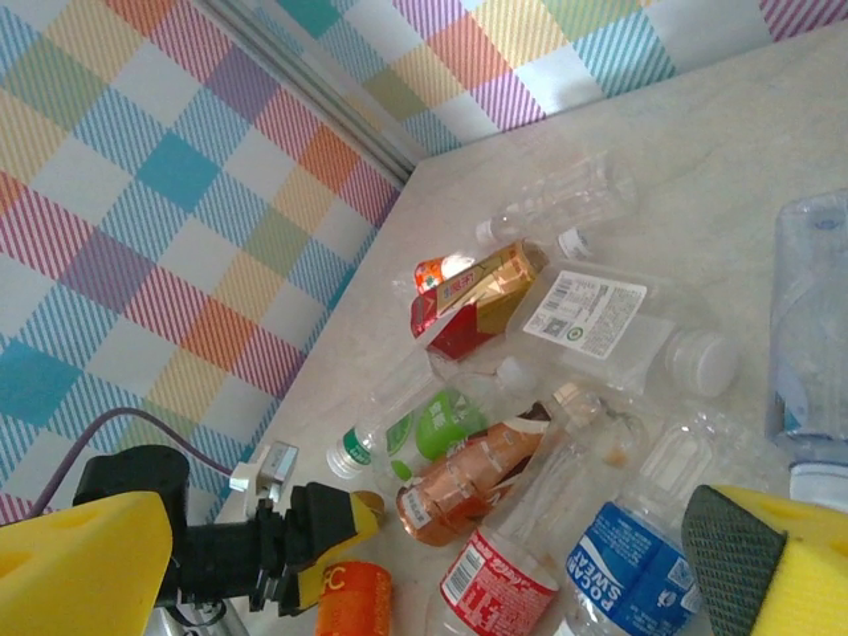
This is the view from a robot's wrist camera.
gripper opening for the brown-label bottle located at <457, 490>: 1.8 inches
the brown-label bottle located at <457, 490> length: 4.9 inches
depth at the brown-label bottle located at <457, 490>: 14.6 inches
camera depth of the green label located at <354, 449>: 20.4 inches
